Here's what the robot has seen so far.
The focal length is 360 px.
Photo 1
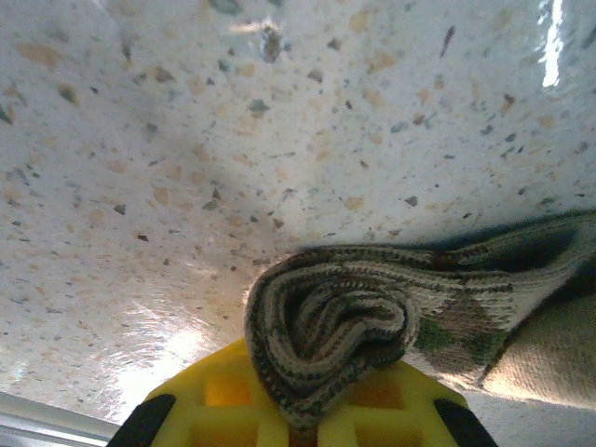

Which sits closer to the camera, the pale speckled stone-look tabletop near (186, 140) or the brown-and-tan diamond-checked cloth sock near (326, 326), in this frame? pale speckled stone-look tabletop
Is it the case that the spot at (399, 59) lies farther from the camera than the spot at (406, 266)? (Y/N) N.
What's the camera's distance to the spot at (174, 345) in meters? 0.110
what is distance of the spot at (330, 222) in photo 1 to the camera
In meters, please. 0.074
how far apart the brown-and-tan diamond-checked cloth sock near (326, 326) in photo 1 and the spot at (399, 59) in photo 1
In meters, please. 0.054
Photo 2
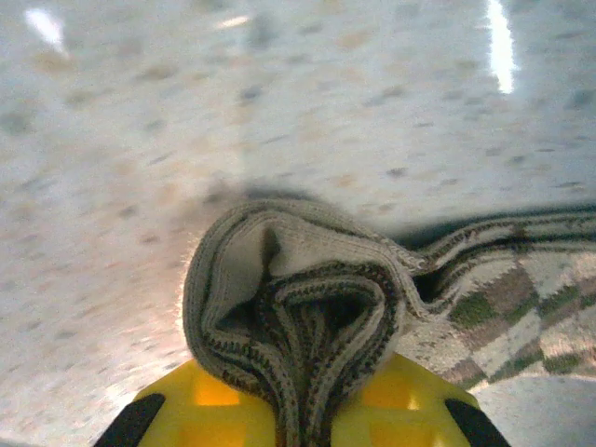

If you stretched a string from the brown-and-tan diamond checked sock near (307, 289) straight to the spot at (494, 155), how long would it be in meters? 0.051
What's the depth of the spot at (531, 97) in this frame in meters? 0.071
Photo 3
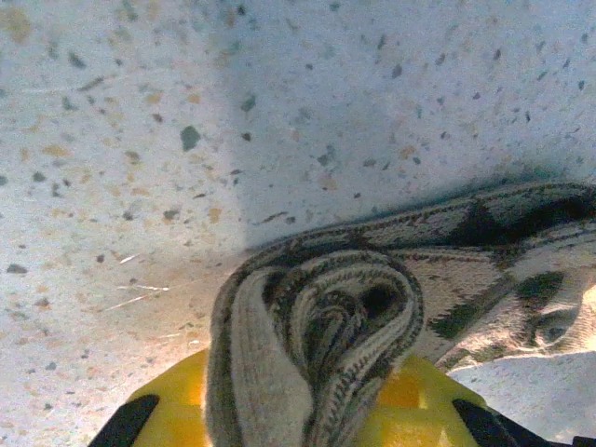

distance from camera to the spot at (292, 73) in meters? 0.062
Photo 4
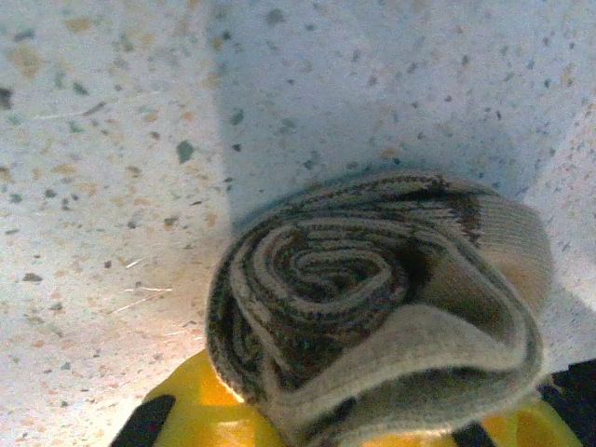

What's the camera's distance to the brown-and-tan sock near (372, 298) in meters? 0.075
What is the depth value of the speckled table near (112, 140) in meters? 0.063
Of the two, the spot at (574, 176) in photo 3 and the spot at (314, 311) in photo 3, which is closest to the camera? spot at (314, 311) in photo 3
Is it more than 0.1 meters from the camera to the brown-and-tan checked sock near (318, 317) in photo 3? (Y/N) N.
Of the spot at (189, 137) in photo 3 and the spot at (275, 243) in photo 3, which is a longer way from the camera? spot at (275, 243) in photo 3
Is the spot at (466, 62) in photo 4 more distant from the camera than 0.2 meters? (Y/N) N.
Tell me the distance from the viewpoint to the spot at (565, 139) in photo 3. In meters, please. 0.096
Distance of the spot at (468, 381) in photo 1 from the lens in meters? 0.099
